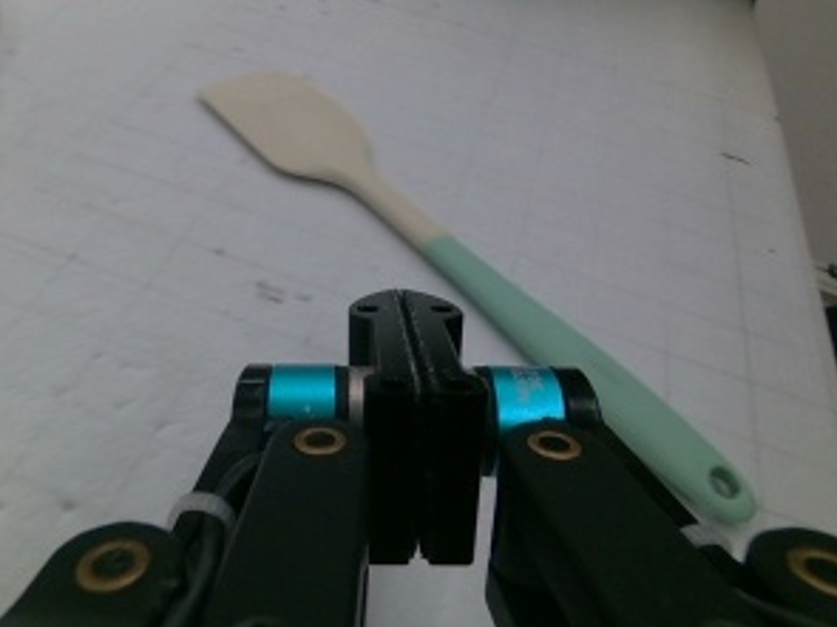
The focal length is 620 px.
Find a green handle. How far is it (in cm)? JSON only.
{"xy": [656, 432], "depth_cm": 15.3}
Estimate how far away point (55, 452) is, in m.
0.139
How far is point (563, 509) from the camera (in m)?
0.060
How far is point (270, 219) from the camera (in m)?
0.193
